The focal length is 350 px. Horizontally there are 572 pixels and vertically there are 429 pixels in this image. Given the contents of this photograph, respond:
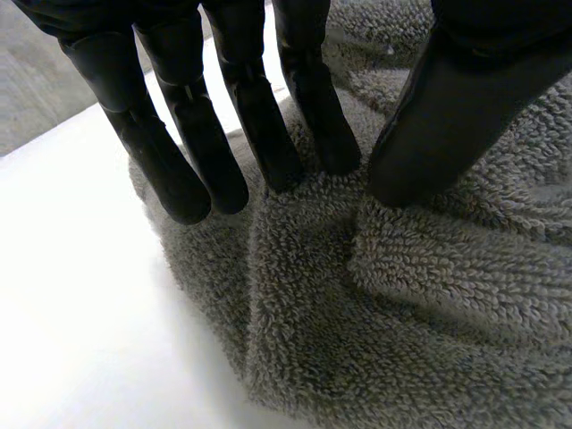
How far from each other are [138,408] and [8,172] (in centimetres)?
45.3

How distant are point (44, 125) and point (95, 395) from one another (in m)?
0.538

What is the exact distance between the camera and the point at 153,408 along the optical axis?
0.204 metres

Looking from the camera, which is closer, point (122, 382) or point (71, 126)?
point (122, 382)

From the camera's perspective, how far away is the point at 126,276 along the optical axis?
28.9 cm

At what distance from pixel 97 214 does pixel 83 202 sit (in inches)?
1.56

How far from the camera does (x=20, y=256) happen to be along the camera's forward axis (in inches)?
13.83

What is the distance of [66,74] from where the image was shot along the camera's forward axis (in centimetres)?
58.9

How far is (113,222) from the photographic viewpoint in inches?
13.65

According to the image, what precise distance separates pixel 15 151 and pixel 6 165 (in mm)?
57

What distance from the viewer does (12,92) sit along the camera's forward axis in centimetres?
54.8

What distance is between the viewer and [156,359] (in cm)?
22.8

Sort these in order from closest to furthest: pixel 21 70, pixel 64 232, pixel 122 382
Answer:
pixel 122 382 < pixel 64 232 < pixel 21 70

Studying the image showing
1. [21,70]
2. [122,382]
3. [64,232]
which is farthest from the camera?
[21,70]

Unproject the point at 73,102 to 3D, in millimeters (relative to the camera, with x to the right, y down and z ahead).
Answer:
(-372, -201, 607)

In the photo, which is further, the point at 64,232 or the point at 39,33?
the point at 39,33

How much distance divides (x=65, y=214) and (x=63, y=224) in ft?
0.056

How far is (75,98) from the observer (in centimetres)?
60.7

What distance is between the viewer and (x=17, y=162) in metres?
0.516

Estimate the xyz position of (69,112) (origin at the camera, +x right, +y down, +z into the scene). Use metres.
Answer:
(-0.379, -0.183, 0.605)

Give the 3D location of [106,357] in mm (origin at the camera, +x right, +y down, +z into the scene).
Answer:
(-123, 96, 238)

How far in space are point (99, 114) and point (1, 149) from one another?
161 millimetres
